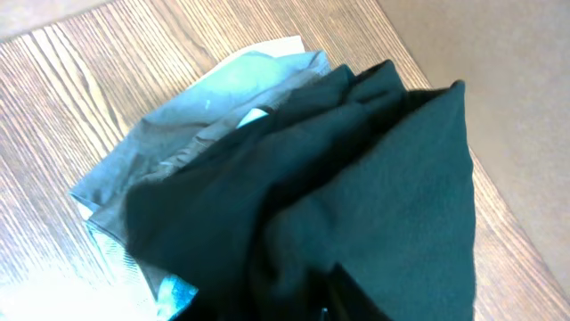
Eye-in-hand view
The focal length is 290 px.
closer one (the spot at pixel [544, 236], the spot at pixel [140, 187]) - The spot at pixel [140, 187].
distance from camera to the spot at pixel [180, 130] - 25.5cm.
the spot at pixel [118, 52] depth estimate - 31.9cm.
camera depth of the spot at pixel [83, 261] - 28.0cm.
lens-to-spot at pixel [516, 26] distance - 28.4cm.
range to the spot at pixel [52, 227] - 27.8cm.
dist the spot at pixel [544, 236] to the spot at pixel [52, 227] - 59.3cm.
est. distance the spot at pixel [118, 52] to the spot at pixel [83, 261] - 22.3cm.
